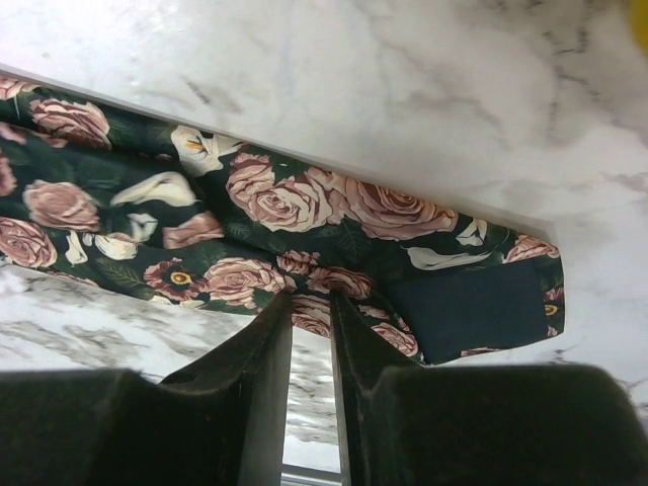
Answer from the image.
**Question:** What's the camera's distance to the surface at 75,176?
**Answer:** Approximately 10.6 centimetres.

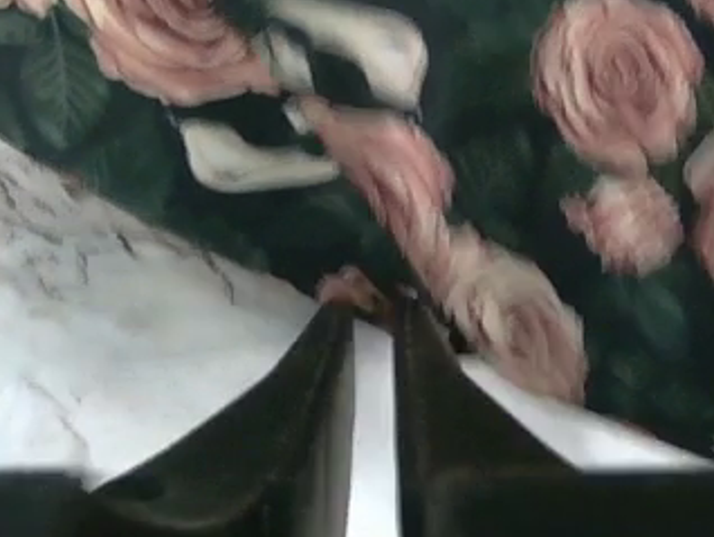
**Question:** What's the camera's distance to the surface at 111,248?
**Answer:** Approximately 14.0 centimetres.

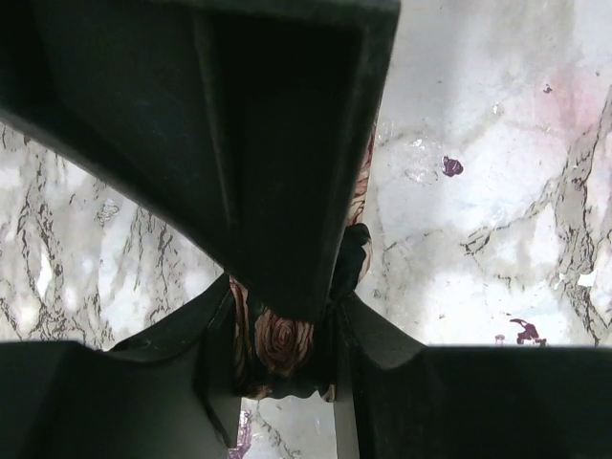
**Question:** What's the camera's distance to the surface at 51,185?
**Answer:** Approximately 15.0 centimetres.

